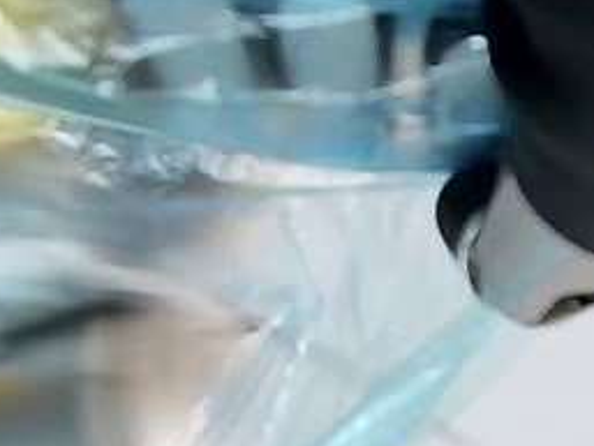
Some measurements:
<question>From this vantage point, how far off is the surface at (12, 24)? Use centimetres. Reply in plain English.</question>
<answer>The distance from the camera to the surface at (12, 24) is 13.7 centimetres.</answer>
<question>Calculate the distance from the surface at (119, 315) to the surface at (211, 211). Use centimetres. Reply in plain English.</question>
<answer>Taking depth into account, the surface at (119, 315) and the surface at (211, 211) are 10.2 centimetres apart.</answer>
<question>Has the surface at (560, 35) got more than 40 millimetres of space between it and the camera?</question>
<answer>Yes.</answer>
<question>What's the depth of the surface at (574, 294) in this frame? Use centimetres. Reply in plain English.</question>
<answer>The depth of the surface at (574, 294) is 8.3 centimetres.</answer>
